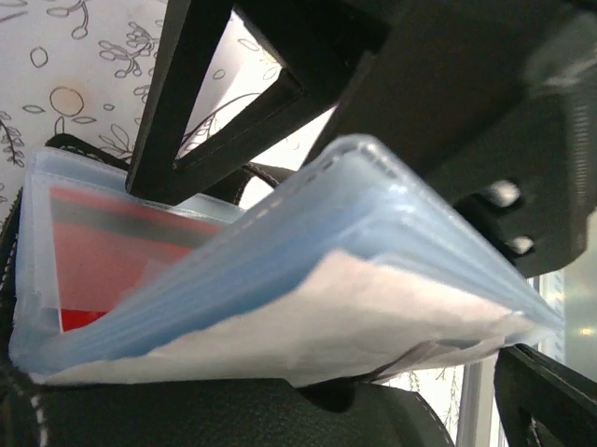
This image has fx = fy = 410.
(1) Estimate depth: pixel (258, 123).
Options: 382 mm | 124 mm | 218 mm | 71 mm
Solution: 124 mm
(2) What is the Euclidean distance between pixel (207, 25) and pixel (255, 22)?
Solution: 13 mm
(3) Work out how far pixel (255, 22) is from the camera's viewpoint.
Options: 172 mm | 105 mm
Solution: 105 mm
